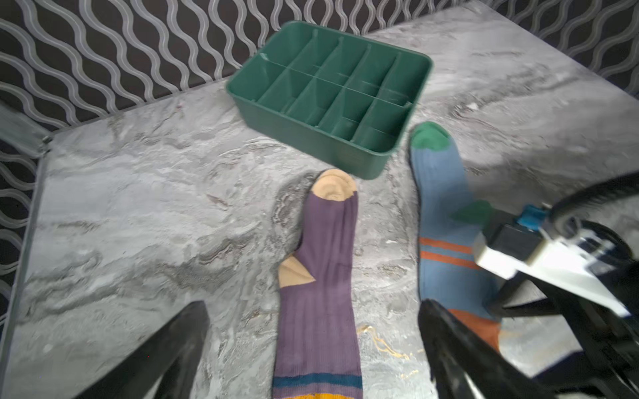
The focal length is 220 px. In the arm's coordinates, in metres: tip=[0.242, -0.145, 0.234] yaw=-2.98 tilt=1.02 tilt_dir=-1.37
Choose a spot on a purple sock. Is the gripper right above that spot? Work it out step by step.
Purple sock: pixel (318, 369)
Where the gripper would land: (322, 330)
Gap right in the image ≈ -0.005 m
Gap up in the image ≈ -0.037 m
Image right, in the arm's axes = (cos(yaw), sin(yaw)) = (cos(-2.98), sin(-2.98)) = (-0.987, -0.161)
Image up, in the arm's axes = (-sin(yaw), cos(yaw)) = (0.161, -0.987)
Move = gap right × image right + gap up × image up = -0.005 × (-0.987, -0.161) + (-0.037) × (0.161, -0.987) = (-0.001, 0.037) m
New position = tip + move = (0.242, -0.145) + (-0.001, 0.037) = (0.241, -0.108) m
Length of the move = √((-0.001)² + 0.037²) = 0.037 m
Lined up (within 0.02 m)? 0.037 ≥ 0.02, so no
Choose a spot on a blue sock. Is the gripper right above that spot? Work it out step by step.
Blue sock: pixel (456, 283)
Where the gripper would land: (322, 330)
Gap right in the image ≈ 0.180 m
Gap up in the image ≈ 0.049 m
Image right, in the arm's axes = (cos(yaw), sin(yaw)) = (cos(-2.98), sin(-2.98)) = (-0.987, -0.161)
Image up, in the arm's axes = (-sin(yaw), cos(yaw)) = (0.161, -0.987)
Move = gap right × image right + gap up × image up = 0.180 × (-0.987, -0.161) + 0.049 × (0.161, -0.987) = (-0.170, -0.077) m
New position = tip + move = (0.242, -0.145) + (-0.170, -0.077) = (0.072, -0.222) m
Length of the move = √((-0.170)² + (-0.077)²) = 0.187 m
Lined up (within 0.02 m)? 0.187 ≥ 0.02, so no
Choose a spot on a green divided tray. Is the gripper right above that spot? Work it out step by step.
Green divided tray: pixel (327, 89)
Where the gripper would land: (322, 330)
Gap right in the image ≈ 0.020 m
Gap up in the image ≈ 0.352 m
Image right, in the arm's axes = (cos(yaw), sin(yaw)) = (cos(-2.98), sin(-2.98)) = (-0.987, -0.161)
Image up, in the arm's axes = (-sin(yaw), cos(yaw)) = (0.161, -0.987)
Move = gap right × image right + gap up × image up = 0.020 × (-0.987, -0.161) + 0.352 × (0.161, -0.987) = (0.037, -0.351) m
New position = tip + move = (0.242, -0.145) + (0.037, -0.351) = (0.279, -0.496) m
Length of the move = √(0.037² + (-0.351)²) = 0.353 m
Lined up (within 0.02 m)? 0.353 ≥ 0.02, so no
